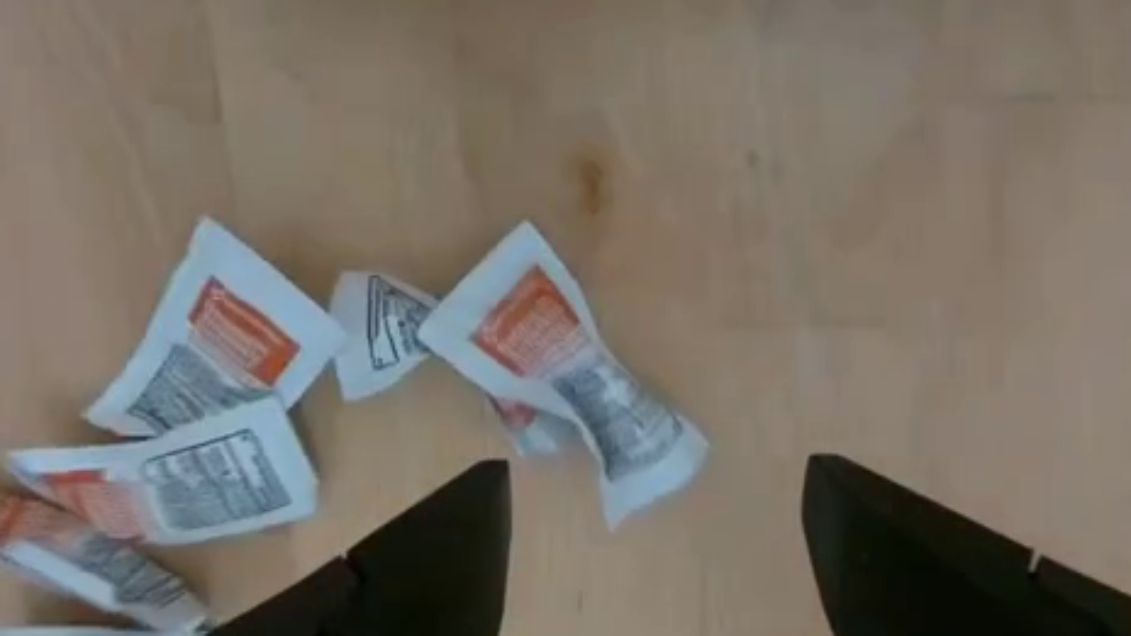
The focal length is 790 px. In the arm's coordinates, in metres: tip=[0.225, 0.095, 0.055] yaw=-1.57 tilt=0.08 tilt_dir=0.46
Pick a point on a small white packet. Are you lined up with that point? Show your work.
Small white packet: at (513, 327)
Spot straight below the gripper: (641, 357)
Error right in the picture ~ -0.026 m
Error up in the picture ~ 0.009 m
Picture right, in the arm's axes = (cos(yaw), sin(yaw)) = (cos(-1.57), sin(-1.57)) = (0.001, -1.000)
Picture up, in the arm's axes = (-sin(yaw), cos(yaw)) = (1.000, 0.001)
Move = error right * picture right + error up * picture up = -0.026 * (0.001, -1.000) + 0.009 * (1.000, 0.001) = (0.009, 0.026) m
New position = tip + move = (0.225, 0.095) + (0.009, 0.026) = (0.234, 0.121) m
Distance to move = sqrt(0.009**2 + 0.026**2) = 0.028 m
Lined up (within 0.02 m)? 0.028 >= 0.02, so no
